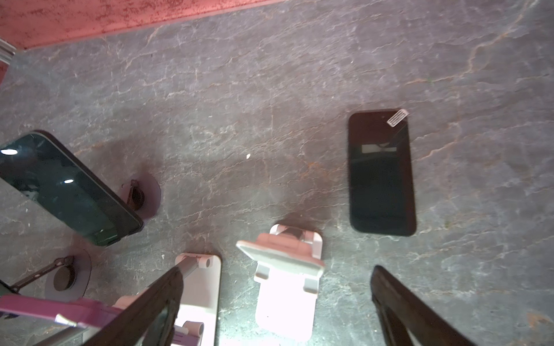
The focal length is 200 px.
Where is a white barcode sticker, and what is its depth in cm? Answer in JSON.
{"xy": [401, 114], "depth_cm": 25.2}
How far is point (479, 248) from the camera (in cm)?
21.0
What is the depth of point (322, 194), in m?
0.257
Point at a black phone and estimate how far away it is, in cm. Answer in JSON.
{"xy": [379, 160], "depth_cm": 24.7}
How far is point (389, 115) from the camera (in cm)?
25.5
